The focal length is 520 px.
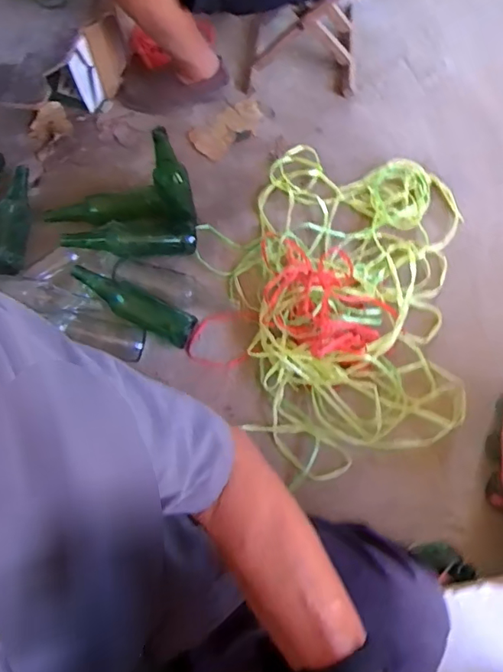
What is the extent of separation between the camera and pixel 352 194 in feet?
3.553

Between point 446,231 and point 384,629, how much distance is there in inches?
32.60

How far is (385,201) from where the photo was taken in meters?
1.050

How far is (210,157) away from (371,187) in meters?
0.373

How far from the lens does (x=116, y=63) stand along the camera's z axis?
119.9cm

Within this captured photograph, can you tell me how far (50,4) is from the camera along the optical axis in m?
1.096

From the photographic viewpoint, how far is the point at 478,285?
1020 mm

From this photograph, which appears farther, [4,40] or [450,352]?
[4,40]

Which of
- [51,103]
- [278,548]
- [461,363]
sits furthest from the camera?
[51,103]

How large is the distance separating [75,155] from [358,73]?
2.322 feet

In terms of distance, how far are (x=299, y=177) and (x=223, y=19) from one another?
54.7cm

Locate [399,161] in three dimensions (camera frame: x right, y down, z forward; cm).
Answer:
(30.8, -36.4, 108.5)

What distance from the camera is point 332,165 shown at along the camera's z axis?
113.1 cm

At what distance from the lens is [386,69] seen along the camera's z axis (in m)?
1.246

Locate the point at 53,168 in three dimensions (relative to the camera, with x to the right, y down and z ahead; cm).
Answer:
(-45.7, -38.5, 119.8)

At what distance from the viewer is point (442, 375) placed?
930mm

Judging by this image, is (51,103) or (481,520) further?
(51,103)

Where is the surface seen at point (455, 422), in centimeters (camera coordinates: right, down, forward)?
(34.4, 14.5, 87.9)

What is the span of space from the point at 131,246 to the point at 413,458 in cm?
65.1

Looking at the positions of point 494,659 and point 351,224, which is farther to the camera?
point 351,224

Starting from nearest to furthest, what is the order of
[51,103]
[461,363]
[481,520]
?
[481,520] < [461,363] < [51,103]

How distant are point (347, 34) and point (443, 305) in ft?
2.379

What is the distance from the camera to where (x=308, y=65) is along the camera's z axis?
1.232 metres
